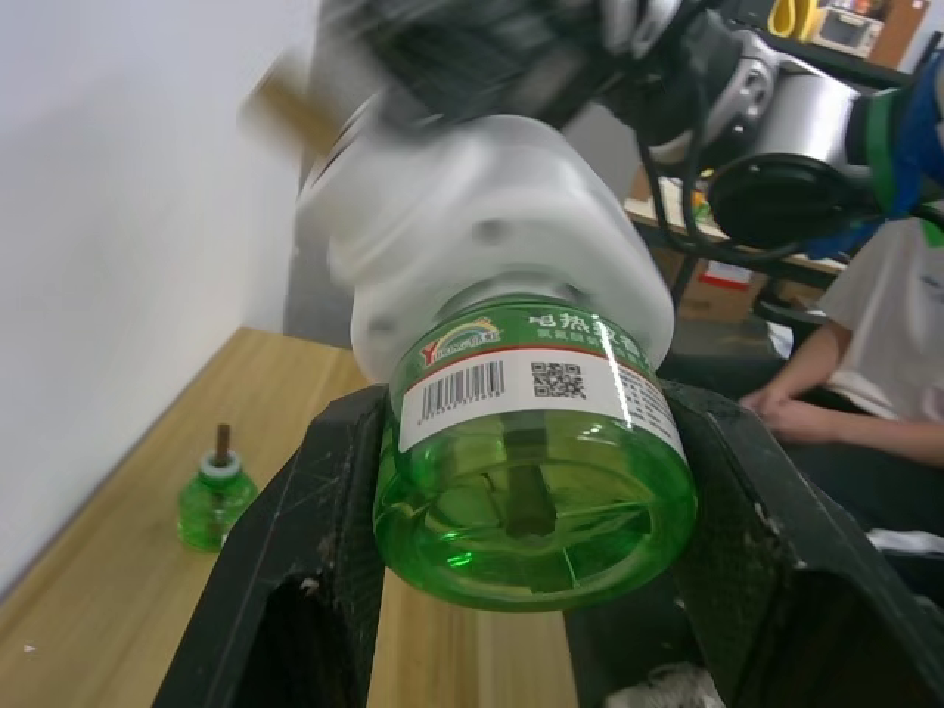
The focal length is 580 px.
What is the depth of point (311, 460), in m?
0.070
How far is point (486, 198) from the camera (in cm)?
9.3
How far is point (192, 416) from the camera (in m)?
0.438
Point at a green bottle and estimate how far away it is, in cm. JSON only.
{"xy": [533, 449], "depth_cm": 6.4}
